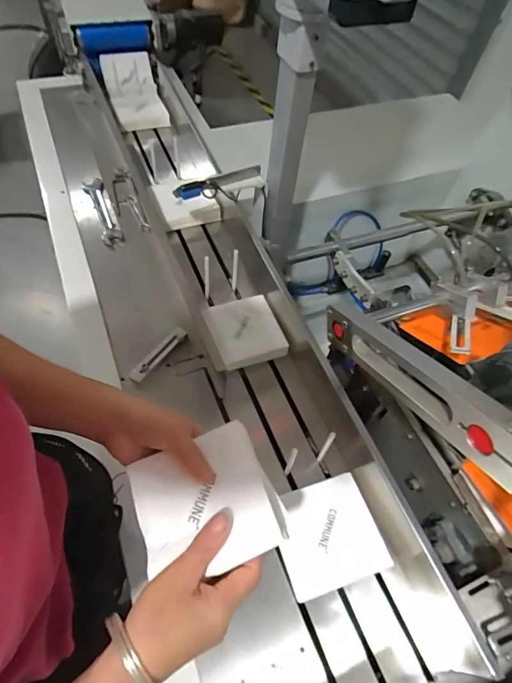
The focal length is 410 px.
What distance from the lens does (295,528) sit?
0.501 meters

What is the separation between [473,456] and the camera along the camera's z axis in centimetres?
32.8

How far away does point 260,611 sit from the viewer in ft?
1.550

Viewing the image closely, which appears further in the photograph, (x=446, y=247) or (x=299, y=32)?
(x=446, y=247)

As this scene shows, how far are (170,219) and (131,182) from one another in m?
0.145

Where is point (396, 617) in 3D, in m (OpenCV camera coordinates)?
(0.161, 0.317, 0.475)

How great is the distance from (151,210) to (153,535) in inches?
24.35

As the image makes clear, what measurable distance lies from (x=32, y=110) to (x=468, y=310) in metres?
1.027

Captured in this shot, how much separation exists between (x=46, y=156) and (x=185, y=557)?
88.8 centimetres

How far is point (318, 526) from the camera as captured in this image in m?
0.506

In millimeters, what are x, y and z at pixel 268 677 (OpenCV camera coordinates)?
(13, 359, 441)

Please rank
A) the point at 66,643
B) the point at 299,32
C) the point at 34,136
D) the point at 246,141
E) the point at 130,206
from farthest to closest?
the point at 246,141
the point at 34,136
the point at 130,206
the point at 299,32
the point at 66,643

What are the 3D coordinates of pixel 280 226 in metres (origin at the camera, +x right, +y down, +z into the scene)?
(0.054, -0.251, 0.901)

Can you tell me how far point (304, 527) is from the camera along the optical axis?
0.504 metres

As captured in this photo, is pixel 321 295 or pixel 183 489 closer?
pixel 183 489

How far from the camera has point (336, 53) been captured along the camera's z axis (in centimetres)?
232.5

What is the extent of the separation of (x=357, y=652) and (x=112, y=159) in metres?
0.943

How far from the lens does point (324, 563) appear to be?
486 millimetres

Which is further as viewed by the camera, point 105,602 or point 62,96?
point 62,96

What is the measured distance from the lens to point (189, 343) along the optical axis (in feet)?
2.148

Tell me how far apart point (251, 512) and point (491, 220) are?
2.873 feet

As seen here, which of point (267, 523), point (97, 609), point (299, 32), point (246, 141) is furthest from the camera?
point (246, 141)

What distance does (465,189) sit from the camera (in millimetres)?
966
